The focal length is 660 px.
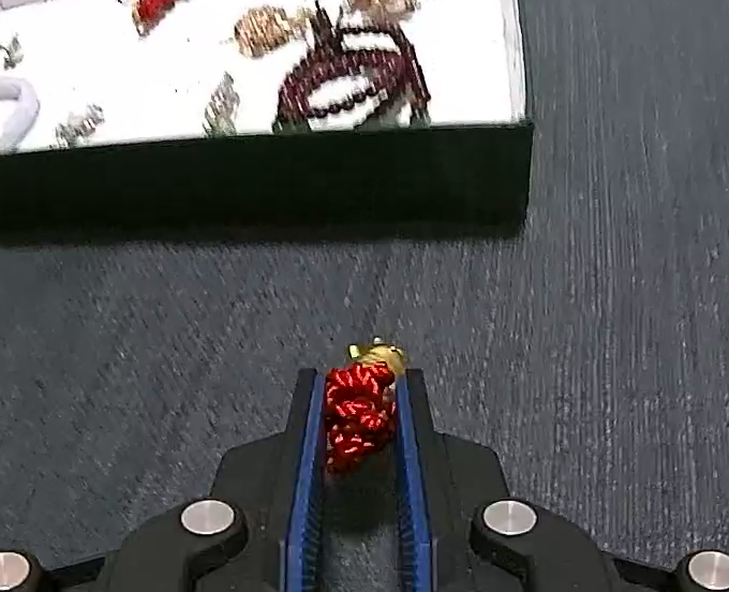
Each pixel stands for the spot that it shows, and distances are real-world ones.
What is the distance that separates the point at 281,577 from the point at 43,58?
0.322 metres

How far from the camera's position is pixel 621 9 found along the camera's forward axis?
0.267 m

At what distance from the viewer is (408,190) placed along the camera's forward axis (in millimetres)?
184

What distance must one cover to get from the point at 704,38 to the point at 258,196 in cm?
20.3

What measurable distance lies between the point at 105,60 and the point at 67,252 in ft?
0.419

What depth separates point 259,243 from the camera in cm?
19.9

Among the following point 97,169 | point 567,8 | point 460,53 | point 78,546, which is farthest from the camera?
point 567,8

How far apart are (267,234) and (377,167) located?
0.044 meters

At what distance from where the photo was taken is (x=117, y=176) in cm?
19.2

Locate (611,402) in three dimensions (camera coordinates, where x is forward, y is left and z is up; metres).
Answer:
(0.150, -0.059, -0.027)

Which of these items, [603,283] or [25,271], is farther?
[25,271]

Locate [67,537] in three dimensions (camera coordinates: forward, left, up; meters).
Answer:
(0.146, 0.074, -0.062)

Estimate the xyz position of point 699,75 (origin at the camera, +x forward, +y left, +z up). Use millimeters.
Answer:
(226, -133, 84)

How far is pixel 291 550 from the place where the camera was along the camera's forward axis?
0.077 meters

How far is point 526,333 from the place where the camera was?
6.56 inches

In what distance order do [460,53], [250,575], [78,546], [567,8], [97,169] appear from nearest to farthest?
[250,575]
[78,546]
[97,169]
[460,53]
[567,8]

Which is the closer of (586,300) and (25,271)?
(586,300)

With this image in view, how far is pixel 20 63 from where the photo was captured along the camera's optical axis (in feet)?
1.008

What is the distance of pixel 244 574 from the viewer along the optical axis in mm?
74

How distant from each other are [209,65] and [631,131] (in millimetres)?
175

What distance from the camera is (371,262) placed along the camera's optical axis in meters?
0.188

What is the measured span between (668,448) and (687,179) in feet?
0.310

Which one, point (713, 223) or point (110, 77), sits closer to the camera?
point (713, 223)
